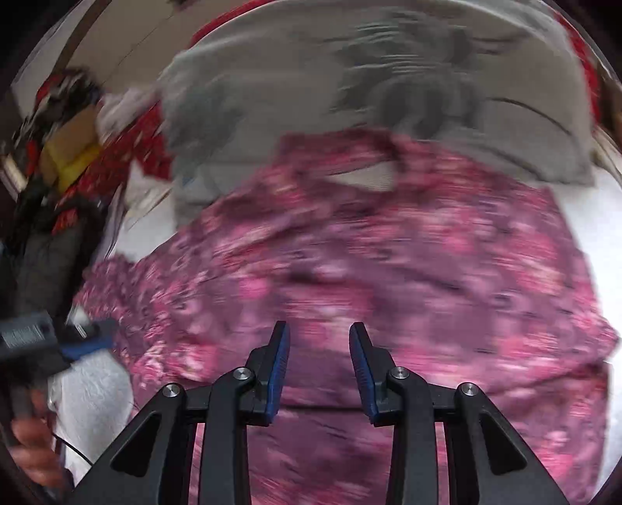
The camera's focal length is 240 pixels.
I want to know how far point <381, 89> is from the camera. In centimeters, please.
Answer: It's about 17.3 cm away.
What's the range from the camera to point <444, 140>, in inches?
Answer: I'd say 7.2 in.
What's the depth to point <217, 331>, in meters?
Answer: Maybe 0.173 m.
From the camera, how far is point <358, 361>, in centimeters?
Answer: That's 9.3 cm.
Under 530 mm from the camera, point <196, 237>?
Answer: yes
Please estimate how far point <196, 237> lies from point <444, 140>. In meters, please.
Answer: Straight line: 0.284 m.
